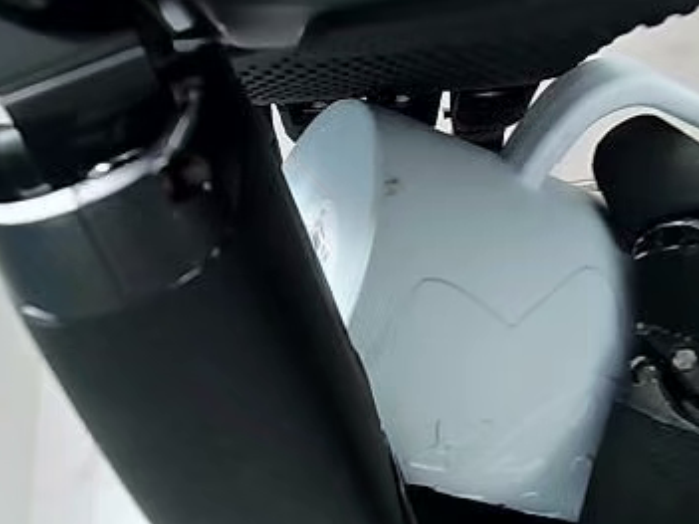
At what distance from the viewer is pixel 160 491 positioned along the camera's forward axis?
6.8cm

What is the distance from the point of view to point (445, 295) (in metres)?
0.100

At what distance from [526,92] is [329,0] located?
64 mm

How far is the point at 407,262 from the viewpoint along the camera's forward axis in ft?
0.323

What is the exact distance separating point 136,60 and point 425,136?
0.061 m

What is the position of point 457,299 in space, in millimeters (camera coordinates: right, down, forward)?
(18, 6, 101)

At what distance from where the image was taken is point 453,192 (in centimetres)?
10.1

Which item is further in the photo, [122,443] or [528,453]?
[528,453]

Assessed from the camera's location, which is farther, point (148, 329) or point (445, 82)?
point (445, 82)

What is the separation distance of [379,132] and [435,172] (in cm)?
1.2

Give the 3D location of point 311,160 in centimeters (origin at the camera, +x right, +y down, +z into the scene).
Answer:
(-0.7, -1.9, 11.4)

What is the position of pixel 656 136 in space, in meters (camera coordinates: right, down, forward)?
(0.055, -0.023, 0.111)

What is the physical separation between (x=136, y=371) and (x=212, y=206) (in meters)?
0.019

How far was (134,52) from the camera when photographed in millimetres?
52

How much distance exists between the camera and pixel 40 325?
60 mm

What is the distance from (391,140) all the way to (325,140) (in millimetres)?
15

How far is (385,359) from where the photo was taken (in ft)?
0.323

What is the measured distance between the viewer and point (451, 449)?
0.330 ft

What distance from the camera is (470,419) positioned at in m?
0.100

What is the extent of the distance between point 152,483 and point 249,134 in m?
0.041

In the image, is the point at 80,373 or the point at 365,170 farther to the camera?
the point at 365,170
